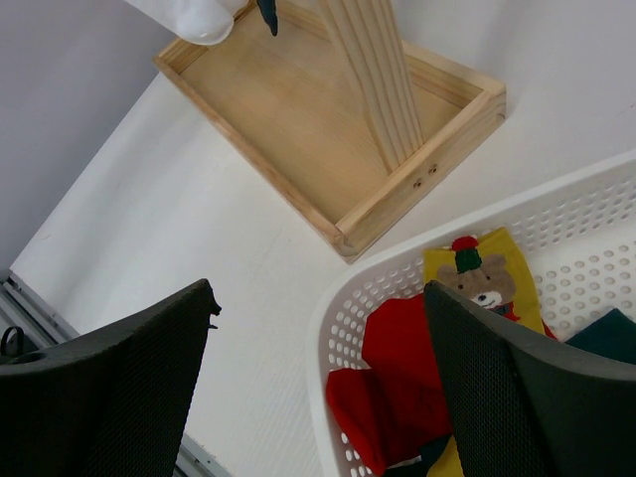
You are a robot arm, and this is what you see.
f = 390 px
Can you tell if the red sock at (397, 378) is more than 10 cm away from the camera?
Yep.

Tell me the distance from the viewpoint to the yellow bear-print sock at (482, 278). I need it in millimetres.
285 mm.

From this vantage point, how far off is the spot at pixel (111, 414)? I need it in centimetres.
7.9 cm.

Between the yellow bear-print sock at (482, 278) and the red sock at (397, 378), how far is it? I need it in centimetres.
10.2 cm.

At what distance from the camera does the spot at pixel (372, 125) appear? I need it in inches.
13.0 in.

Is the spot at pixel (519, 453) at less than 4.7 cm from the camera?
Nope.

